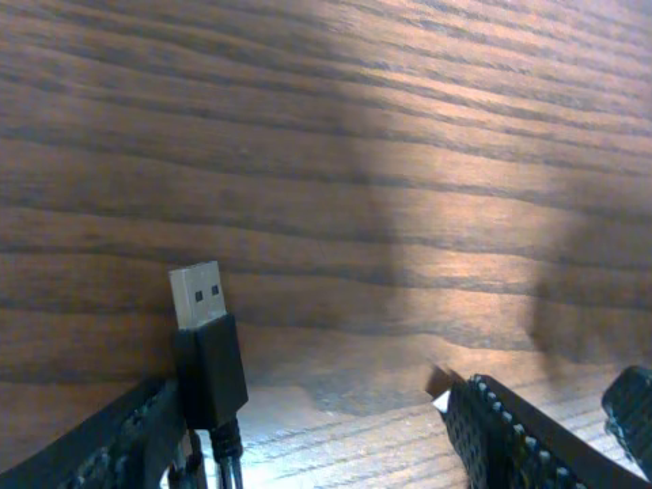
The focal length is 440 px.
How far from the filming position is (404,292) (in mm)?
123

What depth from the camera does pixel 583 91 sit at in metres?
0.15

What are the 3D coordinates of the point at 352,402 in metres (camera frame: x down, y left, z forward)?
(0.042, -0.007, 0.117)

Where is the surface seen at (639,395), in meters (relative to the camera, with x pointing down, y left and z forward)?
(0.037, -0.076, 0.107)

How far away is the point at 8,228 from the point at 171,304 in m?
0.04

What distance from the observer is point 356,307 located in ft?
0.39

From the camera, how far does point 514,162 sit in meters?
0.14

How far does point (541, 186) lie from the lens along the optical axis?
0.475ft

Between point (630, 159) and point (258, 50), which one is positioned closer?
point (258, 50)

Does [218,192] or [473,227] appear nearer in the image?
[218,192]

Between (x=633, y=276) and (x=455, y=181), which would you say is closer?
(x=455, y=181)

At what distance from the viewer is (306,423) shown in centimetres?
11.2

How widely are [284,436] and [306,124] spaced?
78mm

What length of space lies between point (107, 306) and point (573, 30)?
0.545 feet

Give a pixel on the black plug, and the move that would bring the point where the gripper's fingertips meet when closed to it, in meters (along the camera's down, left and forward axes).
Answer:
(208, 347), offset (-0.013, 0.022, -0.005)

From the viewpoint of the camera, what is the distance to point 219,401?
3.60 inches

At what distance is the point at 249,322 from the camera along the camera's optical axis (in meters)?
0.10

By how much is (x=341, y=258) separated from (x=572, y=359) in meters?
0.10
